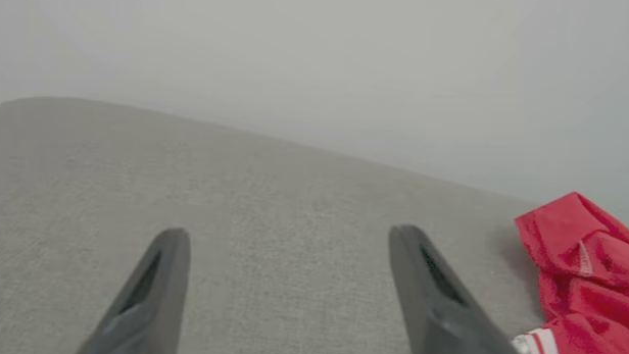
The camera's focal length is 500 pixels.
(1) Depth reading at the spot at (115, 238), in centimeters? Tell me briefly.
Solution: 32 centimetres from the camera.
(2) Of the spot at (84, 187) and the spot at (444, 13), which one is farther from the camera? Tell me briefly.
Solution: The spot at (444, 13), I'd say.
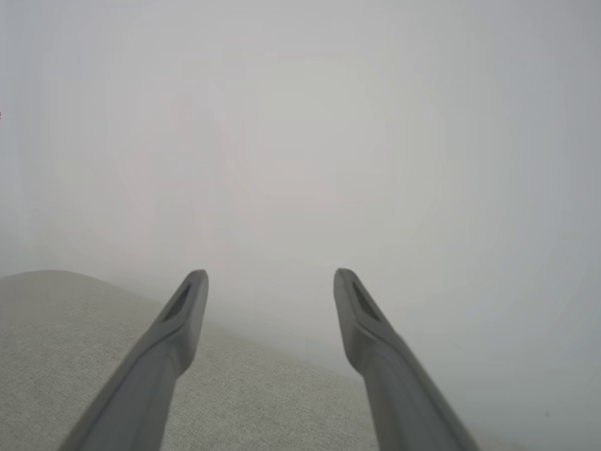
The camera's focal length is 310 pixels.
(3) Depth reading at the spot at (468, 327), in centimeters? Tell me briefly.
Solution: 47 centimetres from the camera.
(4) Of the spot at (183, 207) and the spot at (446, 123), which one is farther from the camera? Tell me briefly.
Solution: The spot at (183, 207), I'd say.
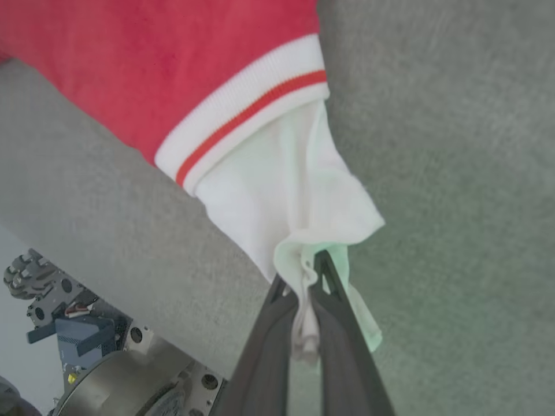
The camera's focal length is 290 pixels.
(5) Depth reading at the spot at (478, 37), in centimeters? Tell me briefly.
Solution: 10 centimetres from the camera.
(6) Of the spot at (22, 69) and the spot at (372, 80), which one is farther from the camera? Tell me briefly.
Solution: The spot at (22, 69), I'd say.
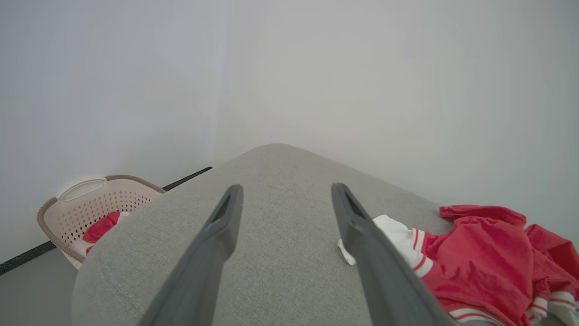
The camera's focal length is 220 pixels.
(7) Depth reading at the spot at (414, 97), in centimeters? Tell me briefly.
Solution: 59 centimetres from the camera.
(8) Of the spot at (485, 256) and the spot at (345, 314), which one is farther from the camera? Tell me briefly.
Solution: The spot at (485, 256), I'd say.
